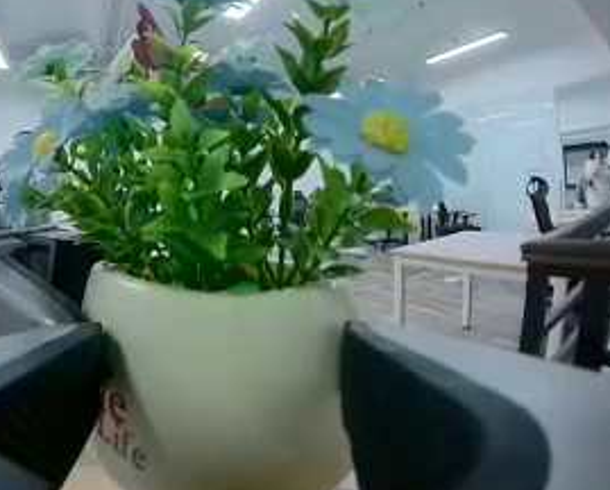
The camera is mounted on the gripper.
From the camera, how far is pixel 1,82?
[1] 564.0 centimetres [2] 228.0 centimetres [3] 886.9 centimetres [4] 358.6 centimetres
4
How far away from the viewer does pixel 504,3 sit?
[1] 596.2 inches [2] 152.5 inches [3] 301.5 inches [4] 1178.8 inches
2
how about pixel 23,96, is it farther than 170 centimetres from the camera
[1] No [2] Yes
2
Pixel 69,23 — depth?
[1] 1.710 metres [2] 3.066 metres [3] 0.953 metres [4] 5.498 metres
2
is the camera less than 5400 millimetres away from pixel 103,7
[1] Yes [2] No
1
